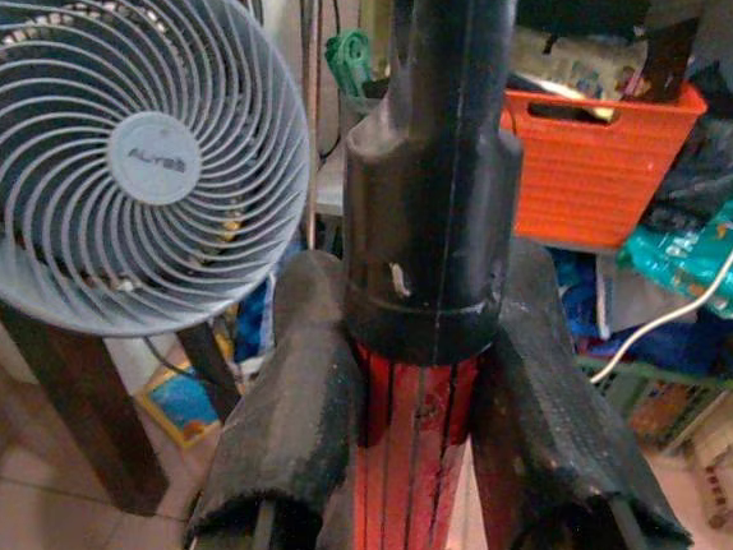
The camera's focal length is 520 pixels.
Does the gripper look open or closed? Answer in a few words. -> Closed around a red object
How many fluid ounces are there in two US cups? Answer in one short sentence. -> Two US cups hold 16 US fluid ounces.
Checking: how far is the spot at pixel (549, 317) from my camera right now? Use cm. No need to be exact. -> 8
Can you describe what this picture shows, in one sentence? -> A black and red gripper reaches into a cluttered room with a round grey fan on the left, an orange plastic basket on the right and a tiled floor below.
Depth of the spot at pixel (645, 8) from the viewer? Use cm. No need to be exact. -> 80
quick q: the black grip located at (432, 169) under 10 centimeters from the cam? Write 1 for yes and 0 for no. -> 1
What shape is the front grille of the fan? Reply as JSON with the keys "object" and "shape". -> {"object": "fan grille", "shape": "round"}
